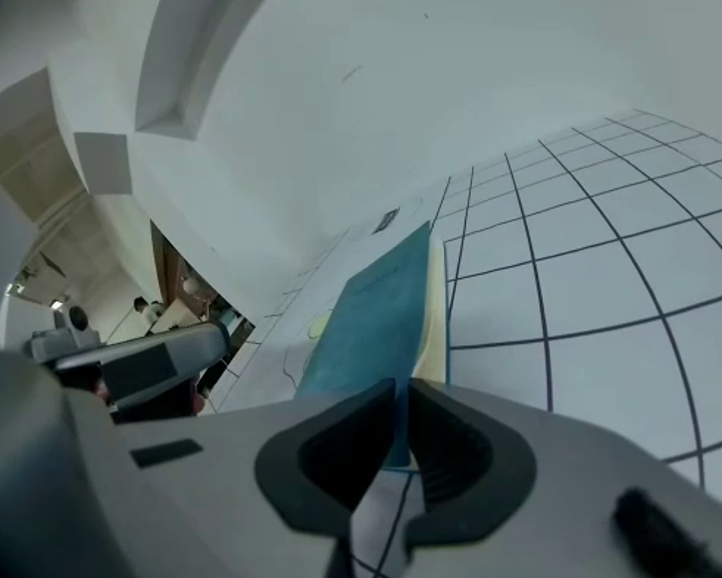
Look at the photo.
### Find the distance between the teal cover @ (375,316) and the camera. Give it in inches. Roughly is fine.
7 in

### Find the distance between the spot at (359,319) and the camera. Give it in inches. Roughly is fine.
8 in

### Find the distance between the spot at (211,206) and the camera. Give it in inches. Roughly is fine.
26 in

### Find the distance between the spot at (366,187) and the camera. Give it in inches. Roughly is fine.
20 in

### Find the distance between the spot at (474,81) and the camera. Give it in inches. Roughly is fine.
10 in

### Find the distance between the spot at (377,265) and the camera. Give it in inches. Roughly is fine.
10 in

